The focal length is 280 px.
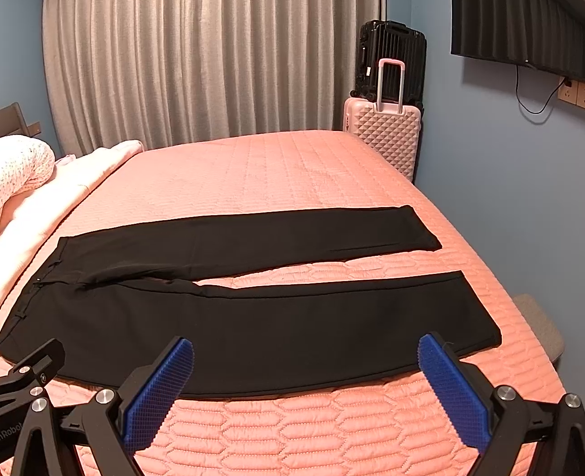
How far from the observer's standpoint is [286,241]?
0.521m

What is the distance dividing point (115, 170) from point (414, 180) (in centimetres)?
171.0

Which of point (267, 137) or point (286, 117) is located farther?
point (286, 117)

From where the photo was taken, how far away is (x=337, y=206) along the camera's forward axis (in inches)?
27.53

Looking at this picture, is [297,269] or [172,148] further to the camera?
[172,148]

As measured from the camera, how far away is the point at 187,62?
4.450ft

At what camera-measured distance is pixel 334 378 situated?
30.3 centimetres

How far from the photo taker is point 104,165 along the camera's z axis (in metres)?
1.026

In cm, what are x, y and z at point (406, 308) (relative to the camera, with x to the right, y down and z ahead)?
(17.4, 10.7, 38.8)

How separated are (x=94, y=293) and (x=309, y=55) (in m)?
1.705

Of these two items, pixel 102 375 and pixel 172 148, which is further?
pixel 172 148

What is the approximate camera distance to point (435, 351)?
3.74 inches

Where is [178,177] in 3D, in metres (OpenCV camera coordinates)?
(-0.410, -0.221, 0.922)

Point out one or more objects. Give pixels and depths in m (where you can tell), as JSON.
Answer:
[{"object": "grey stool", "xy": [539, 322]}, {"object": "pink suitcase", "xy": [382, 136], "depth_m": 1.457}]

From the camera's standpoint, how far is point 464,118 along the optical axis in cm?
107.6

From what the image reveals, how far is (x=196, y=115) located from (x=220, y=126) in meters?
0.181

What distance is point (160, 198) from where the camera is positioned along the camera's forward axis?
30.78 inches

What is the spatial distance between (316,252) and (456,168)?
45.12 inches
